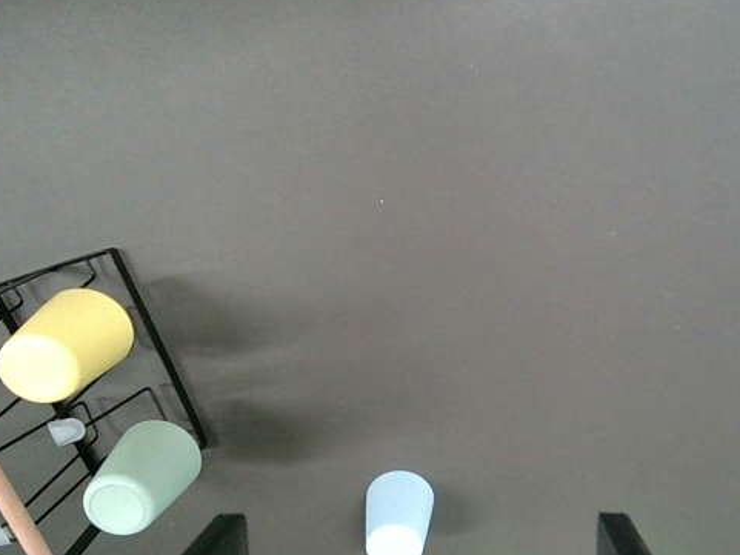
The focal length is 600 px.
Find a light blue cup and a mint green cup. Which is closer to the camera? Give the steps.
Light blue cup: at (399, 520), depth ≈ 59.0 cm
Mint green cup: at (143, 477), depth ≈ 48.6 cm
Comparison: 48.6 < 59.0
Closer to the camera: mint green cup
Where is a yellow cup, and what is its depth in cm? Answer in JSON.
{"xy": [66, 345], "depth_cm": 44.6}
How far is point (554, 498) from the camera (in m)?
0.684
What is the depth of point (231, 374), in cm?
61.9
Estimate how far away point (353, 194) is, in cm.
55.6
